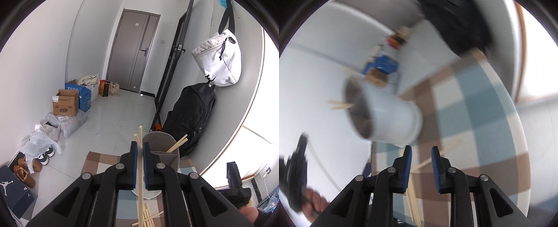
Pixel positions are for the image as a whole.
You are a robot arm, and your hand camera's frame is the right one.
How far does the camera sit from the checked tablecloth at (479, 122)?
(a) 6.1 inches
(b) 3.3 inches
a

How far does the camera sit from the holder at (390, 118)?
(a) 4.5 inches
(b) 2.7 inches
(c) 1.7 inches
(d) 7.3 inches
d

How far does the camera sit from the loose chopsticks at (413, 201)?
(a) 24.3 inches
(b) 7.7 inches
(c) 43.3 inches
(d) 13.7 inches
b

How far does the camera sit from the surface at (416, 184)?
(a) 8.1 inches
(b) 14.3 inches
a

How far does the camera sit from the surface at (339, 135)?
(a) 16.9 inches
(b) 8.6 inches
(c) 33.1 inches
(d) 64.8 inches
c

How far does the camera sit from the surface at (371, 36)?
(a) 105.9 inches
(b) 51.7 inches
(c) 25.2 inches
b

